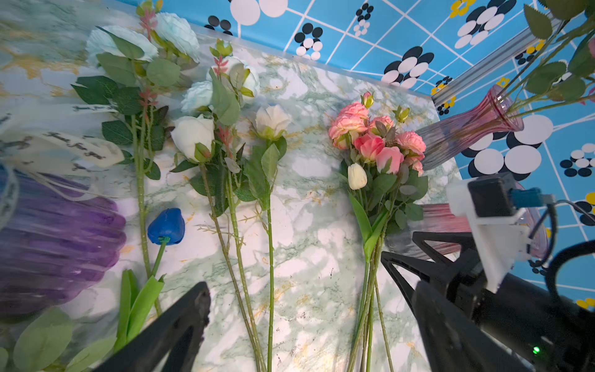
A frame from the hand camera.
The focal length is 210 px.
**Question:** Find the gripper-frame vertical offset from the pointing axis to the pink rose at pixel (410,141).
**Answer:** Down by 4.9 cm

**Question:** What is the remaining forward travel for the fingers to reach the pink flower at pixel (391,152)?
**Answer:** Approximately 31.1 cm

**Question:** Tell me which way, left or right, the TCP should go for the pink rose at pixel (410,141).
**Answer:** Right

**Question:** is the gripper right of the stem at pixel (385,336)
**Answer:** No

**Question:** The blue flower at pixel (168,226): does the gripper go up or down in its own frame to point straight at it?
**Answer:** Down

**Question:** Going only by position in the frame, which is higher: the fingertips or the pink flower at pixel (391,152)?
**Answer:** The pink flower at pixel (391,152)

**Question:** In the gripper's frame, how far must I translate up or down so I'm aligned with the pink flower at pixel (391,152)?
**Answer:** Down by 5.7 cm

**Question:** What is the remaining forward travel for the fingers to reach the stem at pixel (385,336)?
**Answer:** Approximately 14.2 cm

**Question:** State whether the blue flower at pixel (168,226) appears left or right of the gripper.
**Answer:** Left

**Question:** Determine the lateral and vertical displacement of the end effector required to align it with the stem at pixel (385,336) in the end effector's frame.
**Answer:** Right by 13.5 cm, then down by 31.0 cm

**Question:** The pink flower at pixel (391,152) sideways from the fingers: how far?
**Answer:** Right by 16.1 cm

